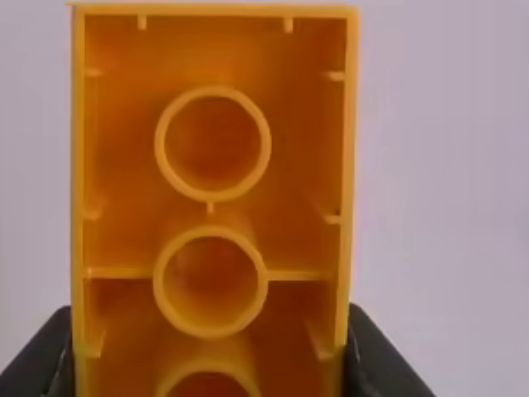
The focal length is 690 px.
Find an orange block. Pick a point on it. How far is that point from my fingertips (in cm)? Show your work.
Where the fingertips would meet: pixel (196, 346), depth ≈ 9.5 cm
Orange block: pixel (214, 73), depth ≈ 9.0 cm
Ahead = object depth - fingertip depth = 9.0 - 9.5 = -0.5 cm
Right of the fingertips ≈ 0.2 cm
Down from the fingertips ≈ -3.8 cm
Total distance = √(ahead² + right² + down²) = √((-0.5)² + 0.2² + (-3.8)²) = 3.8 cm
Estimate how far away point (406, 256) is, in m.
0.297
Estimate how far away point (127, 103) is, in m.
0.090
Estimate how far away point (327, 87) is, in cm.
8.9
